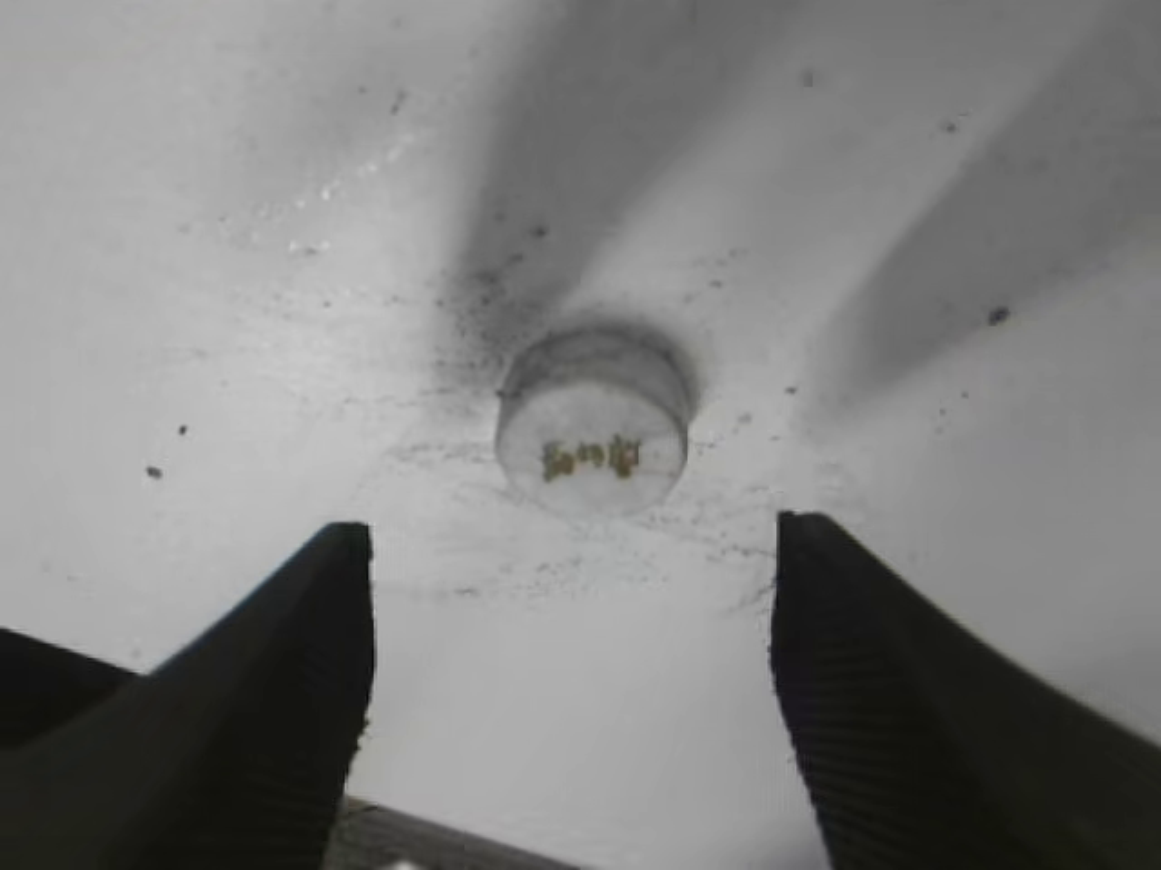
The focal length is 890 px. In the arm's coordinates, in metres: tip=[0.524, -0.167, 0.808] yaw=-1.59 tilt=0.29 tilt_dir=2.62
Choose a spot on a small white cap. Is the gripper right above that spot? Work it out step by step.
Small white cap: at (595, 419)
Spot straight below the gripper: (591, 488)
Offset right in the image ≈ 0.001 m
Offset up in the image ≈ 0.014 m
Image right, in the arm's axes = (cos(yaw), sin(yaw)) = (cos(-1.59), sin(-1.59)) = (-0.019, -1.000)
Image up, in the arm's axes = (-sin(yaw), cos(yaw)) = (1.000, -0.019)
Move = offset right × image right + offset up × image up = 0.001 × (-0.019, -1.000) + 0.014 × (1.000, -0.019) = (0.014, -0.001) m
Goal = tip + move = (0.524, -0.167) + (0.014, -0.001) = (0.538, -0.168) m
Length of the move = √(0.014² + (-0.001)²) = 0.014 m
Lined up (within 0.02 m)? 0.014 < 0.02, so yes
